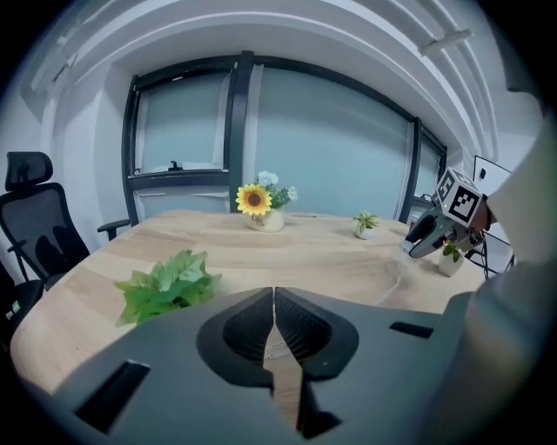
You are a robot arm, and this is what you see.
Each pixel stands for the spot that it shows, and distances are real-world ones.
**need distance the point at [188, 175] to the point at [258, 268]**
32.9 inches.

**In this picture, how far from the camera is the point at [372, 207]?**
41.7 inches.

**quick check: the point at [258, 268] or the point at [164, 267] closer to cam?**
The point at [164, 267].

**please estimate depth for the point at [188, 175]**
29.1 inches.

**Would you say the point at [309, 130] lies more than 16 inches from where the camera is?**
Yes.

**Q: distance between the point at [309, 130] and the point at [306, 197]?**
19.1 inches.

